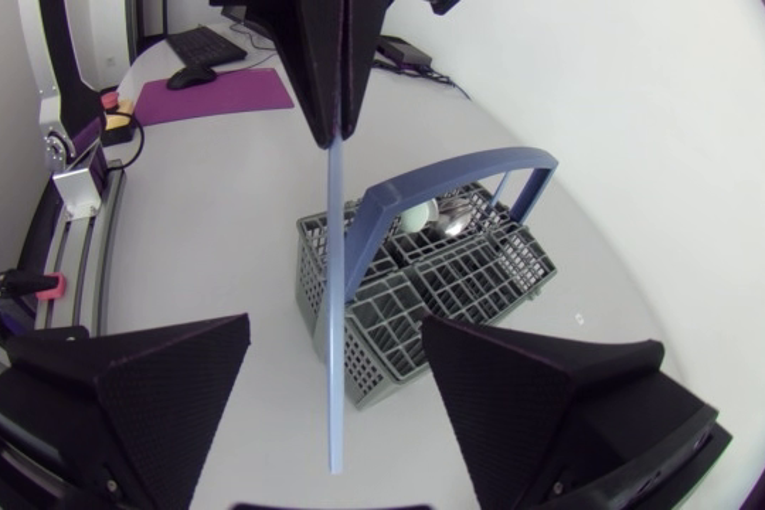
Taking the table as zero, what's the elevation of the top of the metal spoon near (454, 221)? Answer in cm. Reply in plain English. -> The top of the metal spoon near (454, 221) is 14.7 cm above the table.
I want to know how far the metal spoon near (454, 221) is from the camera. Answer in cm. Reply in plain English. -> The range from the camera to the metal spoon near (454, 221) is 25.9 cm.
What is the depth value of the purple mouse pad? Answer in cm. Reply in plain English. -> The range from the camera to the purple mouse pad is 66.5 cm.
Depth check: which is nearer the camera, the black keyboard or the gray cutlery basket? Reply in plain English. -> Of the black keyboard and the gray cutlery basket, the shallower in depth is the gray cutlery basket.
